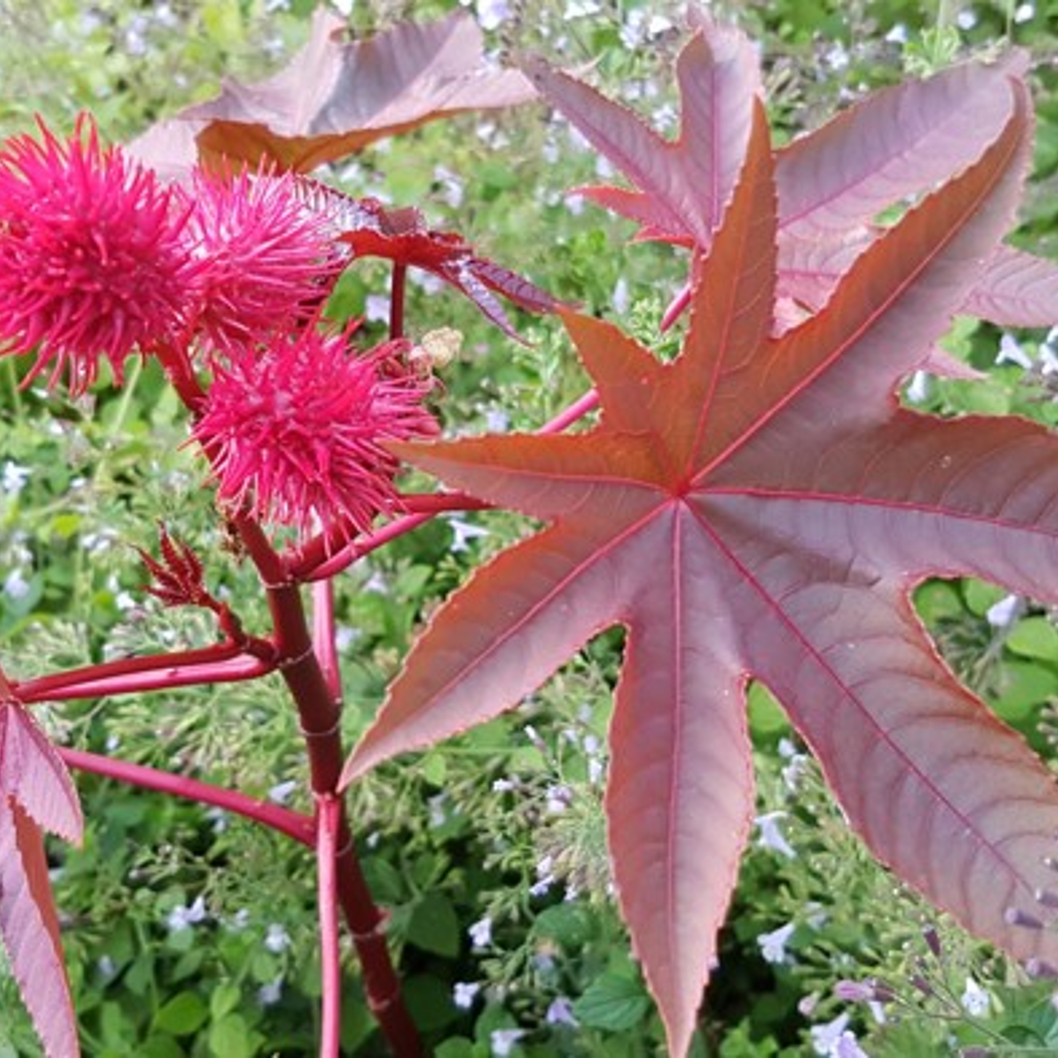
the spiky pink seed pod located at [63, 253] camera distance = 0.288 m.
measured depth of the large red palmate leaf located at [806, 584] = 0.303 m.
direct distance the spiky pink seed pod located at [63, 253]–the large red palmate leaf located at [806, 584] = 0.108 m.
